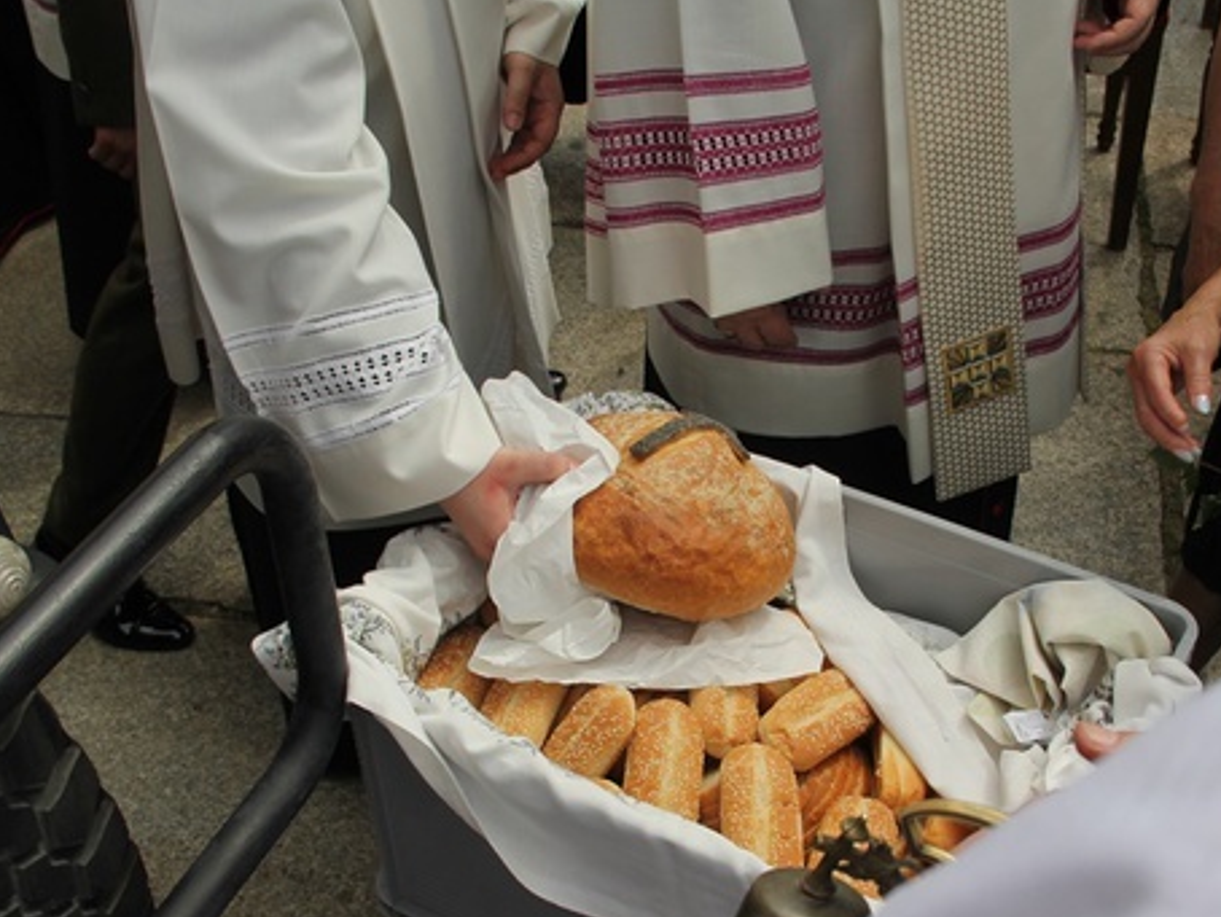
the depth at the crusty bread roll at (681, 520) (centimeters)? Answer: 138cm.
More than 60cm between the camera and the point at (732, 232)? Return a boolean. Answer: true
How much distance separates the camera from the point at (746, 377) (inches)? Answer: It's about 63in away.
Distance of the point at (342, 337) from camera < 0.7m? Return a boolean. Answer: false
